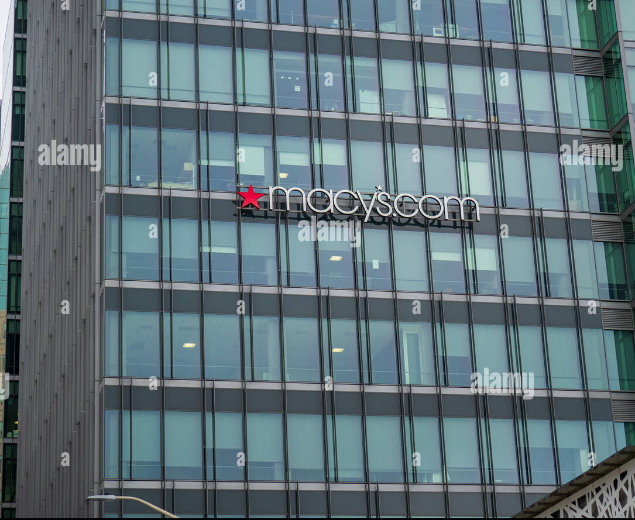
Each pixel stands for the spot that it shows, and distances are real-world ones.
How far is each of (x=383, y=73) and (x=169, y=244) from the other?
12896mm

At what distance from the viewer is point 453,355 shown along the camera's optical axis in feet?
155

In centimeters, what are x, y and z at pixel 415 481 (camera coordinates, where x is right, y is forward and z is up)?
(395, 4512, -888)

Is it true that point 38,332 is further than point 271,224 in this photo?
Yes

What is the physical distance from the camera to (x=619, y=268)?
50.1m

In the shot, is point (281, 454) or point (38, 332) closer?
point (281, 454)

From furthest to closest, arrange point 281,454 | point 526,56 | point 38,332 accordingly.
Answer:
1. point 38,332
2. point 526,56
3. point 281,454

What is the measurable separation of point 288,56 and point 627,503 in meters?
30.3

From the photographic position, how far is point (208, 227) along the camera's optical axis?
153ft

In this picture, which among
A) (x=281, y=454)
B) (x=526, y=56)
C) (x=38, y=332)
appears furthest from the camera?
(x=38, y=332)

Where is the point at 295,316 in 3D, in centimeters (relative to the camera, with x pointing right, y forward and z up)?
(-91, 4626, -233)

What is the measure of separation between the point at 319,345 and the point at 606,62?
19.9 meters

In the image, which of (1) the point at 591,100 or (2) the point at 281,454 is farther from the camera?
(1) the point at 591,100

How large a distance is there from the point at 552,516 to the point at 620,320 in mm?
22237

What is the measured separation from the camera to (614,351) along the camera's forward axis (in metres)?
49.0

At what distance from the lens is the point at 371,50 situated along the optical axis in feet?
167

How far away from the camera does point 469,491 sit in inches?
1788

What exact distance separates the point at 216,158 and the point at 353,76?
7618mm

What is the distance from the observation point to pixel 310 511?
1719 inches

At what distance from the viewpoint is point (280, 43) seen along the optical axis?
5014cm

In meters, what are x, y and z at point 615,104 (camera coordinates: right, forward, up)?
(13.90, 52.23, 7.22)

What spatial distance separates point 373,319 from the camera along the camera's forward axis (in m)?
46.9

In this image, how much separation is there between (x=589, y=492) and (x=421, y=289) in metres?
21.7
